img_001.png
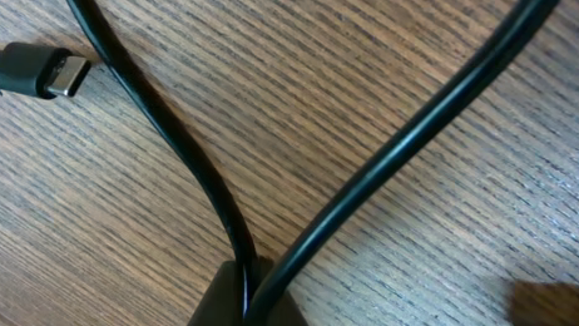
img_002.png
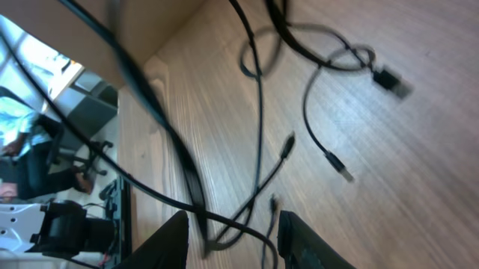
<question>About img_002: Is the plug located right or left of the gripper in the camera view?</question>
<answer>right</answer>
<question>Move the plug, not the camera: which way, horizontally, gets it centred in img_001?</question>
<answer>right</answer>
